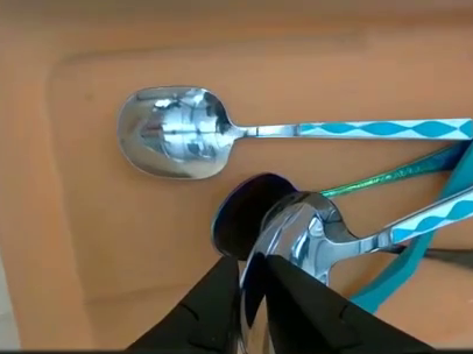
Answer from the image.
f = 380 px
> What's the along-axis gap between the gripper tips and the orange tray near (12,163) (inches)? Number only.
1.5
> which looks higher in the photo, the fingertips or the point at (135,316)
the fingertips
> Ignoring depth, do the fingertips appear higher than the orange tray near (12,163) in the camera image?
no
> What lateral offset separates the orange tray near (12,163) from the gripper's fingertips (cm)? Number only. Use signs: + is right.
-8.4
